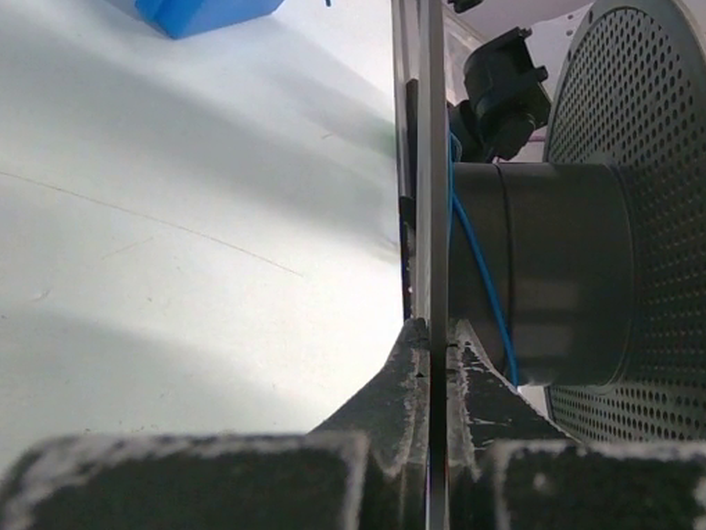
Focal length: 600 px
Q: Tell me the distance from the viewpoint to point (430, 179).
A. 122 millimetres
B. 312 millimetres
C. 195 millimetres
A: A.
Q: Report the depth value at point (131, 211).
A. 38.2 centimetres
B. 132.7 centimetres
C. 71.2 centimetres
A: A.
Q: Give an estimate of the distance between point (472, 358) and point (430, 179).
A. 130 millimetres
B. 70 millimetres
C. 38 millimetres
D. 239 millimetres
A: C.
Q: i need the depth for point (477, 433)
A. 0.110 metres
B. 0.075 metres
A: B.
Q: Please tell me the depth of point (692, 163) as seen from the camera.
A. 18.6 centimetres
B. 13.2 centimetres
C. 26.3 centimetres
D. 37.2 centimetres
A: B.
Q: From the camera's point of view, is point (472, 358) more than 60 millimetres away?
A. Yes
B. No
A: A.
